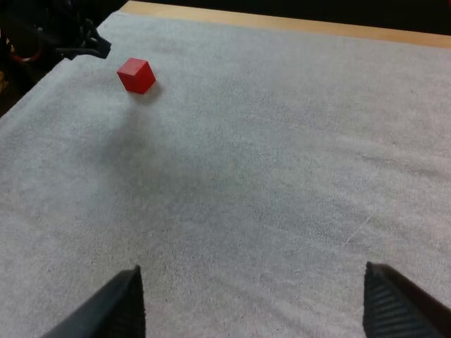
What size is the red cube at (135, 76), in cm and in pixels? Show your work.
Physical size: about 5.6 cm
Edge pixels: (125, 87), (148, 64)
Size in pixels = sqrt((148 - 125)^2 + (87 - 64)^2) = 33 px
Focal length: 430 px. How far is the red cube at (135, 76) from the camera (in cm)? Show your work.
Depth = focal length * physical size / size in pixels = 430 * 5.6 / 33 = 73.0 cm
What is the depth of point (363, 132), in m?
0.558
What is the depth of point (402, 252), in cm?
44.7
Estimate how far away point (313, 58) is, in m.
0.673
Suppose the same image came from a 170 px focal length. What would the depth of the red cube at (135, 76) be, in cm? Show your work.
Depth = focal length * physical size / size in pixels = 170 * 5.6 / 33 = 28.8 cm
